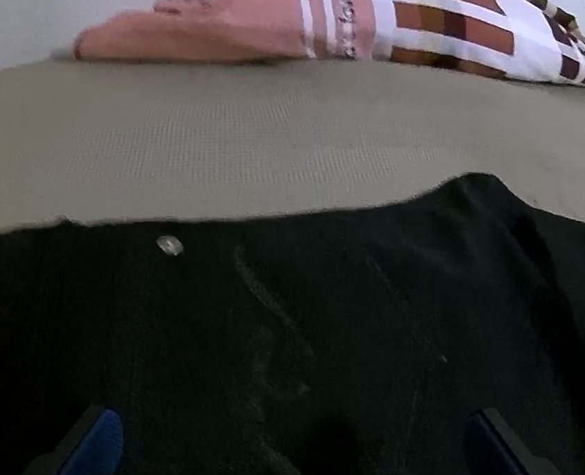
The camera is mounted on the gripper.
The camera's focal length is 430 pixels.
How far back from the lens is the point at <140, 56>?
44.8 cm

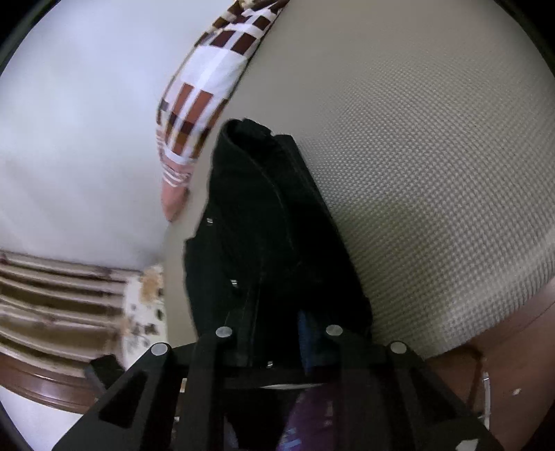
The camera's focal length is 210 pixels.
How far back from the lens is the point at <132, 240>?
93.6 cm

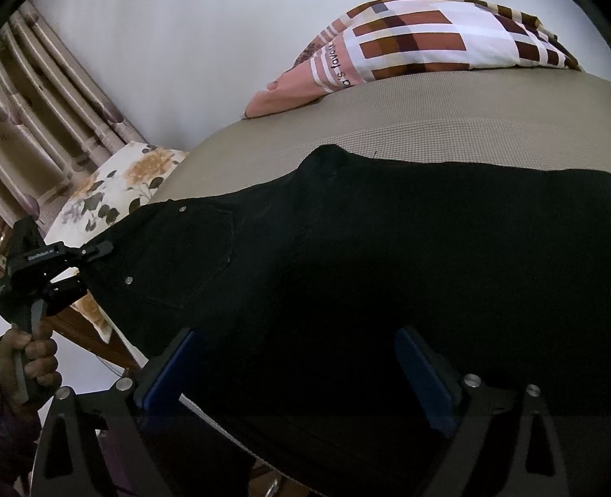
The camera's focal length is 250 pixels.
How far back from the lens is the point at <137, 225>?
28.4 cm

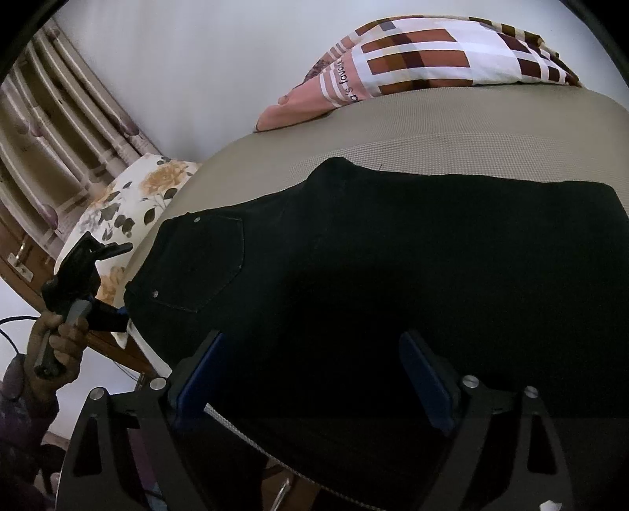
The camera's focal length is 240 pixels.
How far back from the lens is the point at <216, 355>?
9.5 cm

